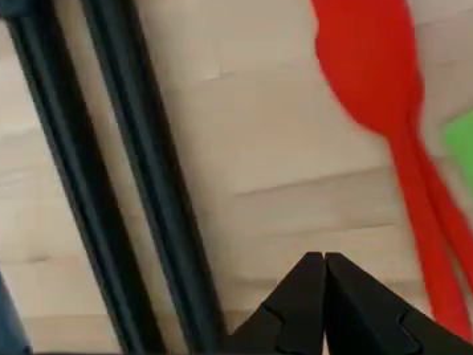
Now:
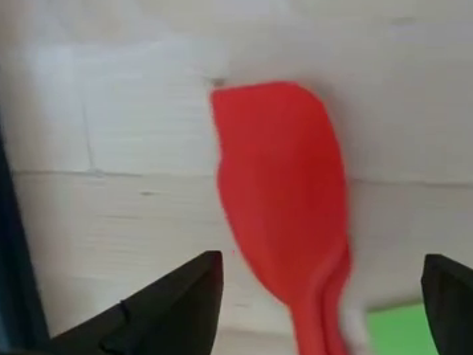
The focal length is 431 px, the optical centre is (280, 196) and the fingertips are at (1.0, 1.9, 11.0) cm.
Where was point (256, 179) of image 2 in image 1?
[344, 39]
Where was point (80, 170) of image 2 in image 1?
[211, 77]
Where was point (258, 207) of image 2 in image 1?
[348, 61]
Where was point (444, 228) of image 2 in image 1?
out of view
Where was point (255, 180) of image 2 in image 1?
[343, 41]
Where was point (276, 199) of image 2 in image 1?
[361, 50]
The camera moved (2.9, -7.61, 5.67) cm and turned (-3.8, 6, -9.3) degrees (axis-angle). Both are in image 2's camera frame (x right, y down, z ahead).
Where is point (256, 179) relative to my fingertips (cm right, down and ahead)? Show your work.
In image 1: (344, 39)
Lens distortion: small
Without the rotation = (344, 39) rotated by (3.8, -6, 9.3) degrees = (327, 17)
Shift in y = 17 − 179 = -162 px
Pixels from centre = 17 − 196 = -179 px
Depth = (focal length × move down − pixels from centre × move ahead) / shift = (431 × (-7.61) − (-179) × 5.67) / (-162) = (-3279.91 − (-1014.93)) / (-162) = -2264.98 / (-162) = 14.0 cm
Right of the camera = (x − centre x) × depth / focal length = (256 − 280) × 14.0 / 431 = -0.8 cm
Down from the camera = (y − centre y) × depth / focal length = (179 − 196) × 14.0 / 431 = -0.6 cm
From the fingertips = (right, down, depth) − fingertips = (-0.8, -0.6, 14.0) − (1.0, 1.9, 11.0) = (-1.8, -2.5, 3.0) cm
Between the fingers? no
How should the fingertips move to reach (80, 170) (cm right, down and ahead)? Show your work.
In image 1: (211, 77)
Lens distortion: small
Without the rotation = (211, 77) rotated by (3.8, -6, 9.3) degrees = (185, 29)
Shift in y = 29 − 170 = -141 px
Pixels from centre = 29 − 196 = -167 px
Depth = (focal length × move down − pixels from centre × move ahead) / shift = (431 × (-7.61) − (-167) × 5.67) / (-141) = (-3279.91 − (-946.89)) / (-141) = -2333.02 / (-141) = 16.5 cm
Right of the camera = (x − centre x) × depth / focal length = (80 − 280) × 16.5 / 431 = -7.7 cm
Down from the camera = (y − centre y) × depth / focal length = (170 − 196) × 16.5 / 431 = -1.0 cm
From the fingertips = (right, down, depth) − fingertips = (-7.7, -1.0, 16.5) − (1.0, 1.9, 11.0) = (-8.7, -2.9, 5.5) cm
Between the fingers? no
